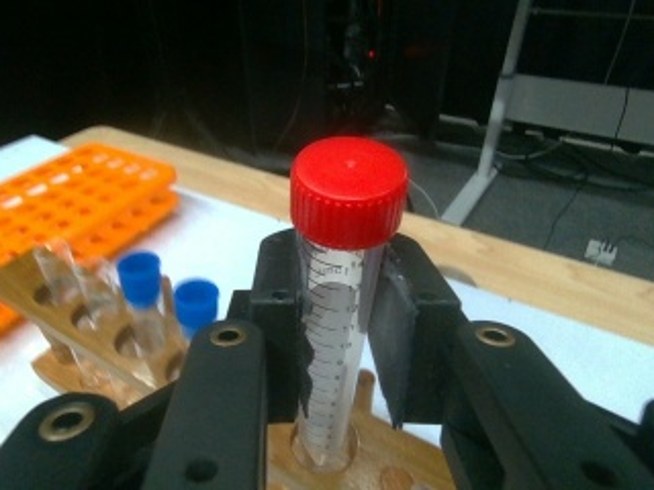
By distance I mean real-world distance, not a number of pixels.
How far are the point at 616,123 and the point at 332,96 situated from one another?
3.003 feet

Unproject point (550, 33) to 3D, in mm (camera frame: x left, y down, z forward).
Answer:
(-771, -734, 1595)

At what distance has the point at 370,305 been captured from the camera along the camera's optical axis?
8.4 centimetres

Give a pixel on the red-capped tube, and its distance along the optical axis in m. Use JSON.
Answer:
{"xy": [340, 307], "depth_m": 0.079}

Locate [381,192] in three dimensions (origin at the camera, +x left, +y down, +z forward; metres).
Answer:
(-0.007, -0.007, 0.062)

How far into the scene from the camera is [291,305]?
7.2cm

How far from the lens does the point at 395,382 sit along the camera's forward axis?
0.272ft

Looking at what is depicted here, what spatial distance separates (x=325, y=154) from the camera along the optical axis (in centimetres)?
6.7

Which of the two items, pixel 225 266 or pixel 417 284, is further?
pixel 225 266

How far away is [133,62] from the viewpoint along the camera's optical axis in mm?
1480

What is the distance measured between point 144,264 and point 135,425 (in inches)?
4.52

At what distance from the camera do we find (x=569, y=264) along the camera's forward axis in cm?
38.9

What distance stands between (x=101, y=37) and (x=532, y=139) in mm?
1695

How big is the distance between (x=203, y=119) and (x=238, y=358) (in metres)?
1.707

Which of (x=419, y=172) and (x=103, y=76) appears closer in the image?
(x=103, y=76)

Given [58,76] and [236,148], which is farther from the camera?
[236,148]

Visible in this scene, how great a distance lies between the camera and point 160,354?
0.586 ft

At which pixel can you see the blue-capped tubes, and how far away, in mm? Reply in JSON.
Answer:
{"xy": [156, 292], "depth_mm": 168}

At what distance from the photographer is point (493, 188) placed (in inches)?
64.97
